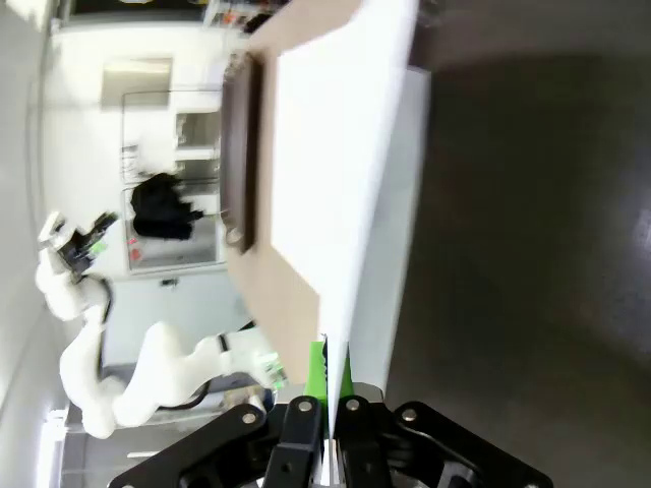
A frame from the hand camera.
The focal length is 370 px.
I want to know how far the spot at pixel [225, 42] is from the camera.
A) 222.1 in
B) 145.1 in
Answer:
B
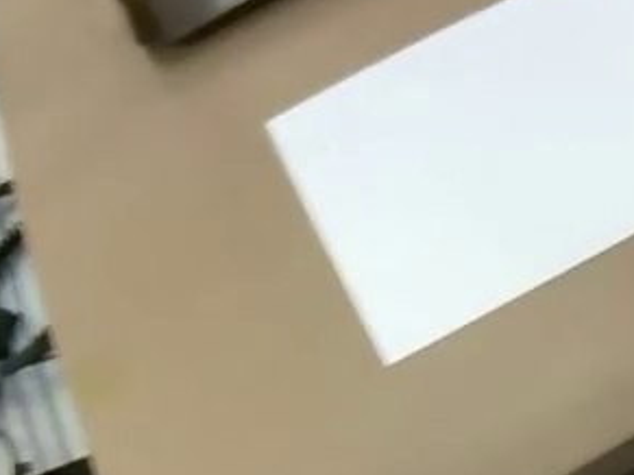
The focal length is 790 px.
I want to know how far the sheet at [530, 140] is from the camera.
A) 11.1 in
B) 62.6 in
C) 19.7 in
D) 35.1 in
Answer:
C
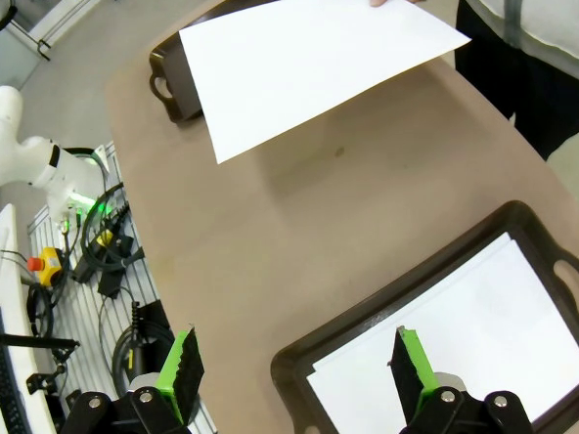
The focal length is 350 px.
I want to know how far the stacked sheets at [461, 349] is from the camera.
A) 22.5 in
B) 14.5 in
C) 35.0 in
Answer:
B
